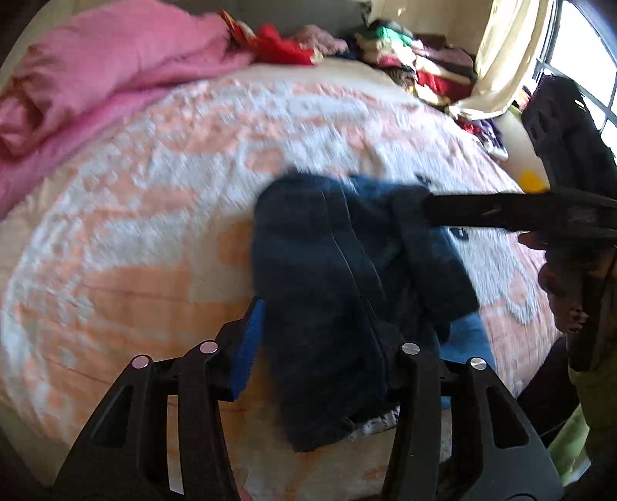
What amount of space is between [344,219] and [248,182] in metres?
0.133

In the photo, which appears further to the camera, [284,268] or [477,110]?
[477,110]

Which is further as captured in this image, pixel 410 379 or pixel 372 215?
pixel 372 215

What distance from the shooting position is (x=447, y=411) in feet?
0.398

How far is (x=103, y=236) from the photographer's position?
0.167 metres

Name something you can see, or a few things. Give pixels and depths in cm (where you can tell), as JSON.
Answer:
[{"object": "cream curtain", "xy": [501, 58]}, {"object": "pink duvet", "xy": [96, 77]}, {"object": "peach-and-white blanket", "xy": [135, 231], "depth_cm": 17.8}]

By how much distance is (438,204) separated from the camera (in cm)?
11.2

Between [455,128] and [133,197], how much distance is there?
2.739 ft

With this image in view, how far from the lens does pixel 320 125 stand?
34.8cm

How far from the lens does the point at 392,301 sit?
0.123 metres

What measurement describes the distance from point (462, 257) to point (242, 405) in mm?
251

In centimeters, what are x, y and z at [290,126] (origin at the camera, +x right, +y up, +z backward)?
(-2.7, 18.5, -33.3)

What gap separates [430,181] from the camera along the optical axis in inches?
12.36

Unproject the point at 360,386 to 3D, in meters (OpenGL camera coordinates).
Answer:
(0.026, -0.070, -0.102)

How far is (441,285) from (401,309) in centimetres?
2.8

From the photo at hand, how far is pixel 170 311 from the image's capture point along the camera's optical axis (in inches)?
5.60

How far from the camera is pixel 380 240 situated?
0.142m

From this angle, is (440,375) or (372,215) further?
(372,215)
